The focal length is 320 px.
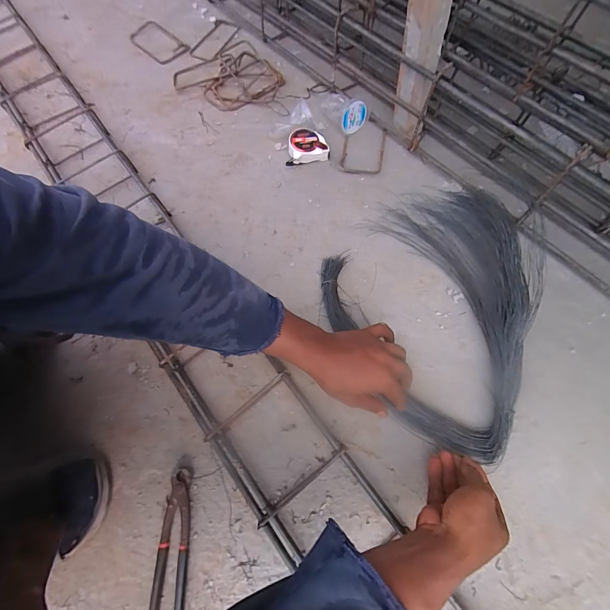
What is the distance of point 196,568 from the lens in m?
0.44

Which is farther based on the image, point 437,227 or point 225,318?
point 437,227

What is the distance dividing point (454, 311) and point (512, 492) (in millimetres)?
273

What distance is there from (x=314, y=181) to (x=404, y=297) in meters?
0.29

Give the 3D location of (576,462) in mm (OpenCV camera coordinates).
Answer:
(393, 228, 467)

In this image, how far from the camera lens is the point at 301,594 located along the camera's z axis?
0.26m

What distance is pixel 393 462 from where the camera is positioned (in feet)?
1.55

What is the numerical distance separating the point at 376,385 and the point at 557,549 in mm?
342

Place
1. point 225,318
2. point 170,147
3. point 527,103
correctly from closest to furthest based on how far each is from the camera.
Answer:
point 225,318 < point 527,103 < point 170,147

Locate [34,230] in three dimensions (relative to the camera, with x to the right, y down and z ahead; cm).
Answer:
(-18.8, -5.2, 22.4)

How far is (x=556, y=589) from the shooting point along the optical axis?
1.377 ft

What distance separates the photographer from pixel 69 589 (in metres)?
0.44

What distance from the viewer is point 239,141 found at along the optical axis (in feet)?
2.25

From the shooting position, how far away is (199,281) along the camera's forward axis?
31.0 cm

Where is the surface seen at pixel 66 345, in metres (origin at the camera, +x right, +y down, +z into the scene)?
(-0.407, 0.070, 0.548)

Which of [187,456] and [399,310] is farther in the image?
[399,310]

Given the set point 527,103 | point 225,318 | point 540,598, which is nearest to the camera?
point 225,318

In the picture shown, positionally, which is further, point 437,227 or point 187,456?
point 437,227

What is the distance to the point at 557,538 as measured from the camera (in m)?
0.44

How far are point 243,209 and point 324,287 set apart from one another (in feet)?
0.78

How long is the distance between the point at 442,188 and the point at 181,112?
1.962 ft

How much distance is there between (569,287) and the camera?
54.7cm
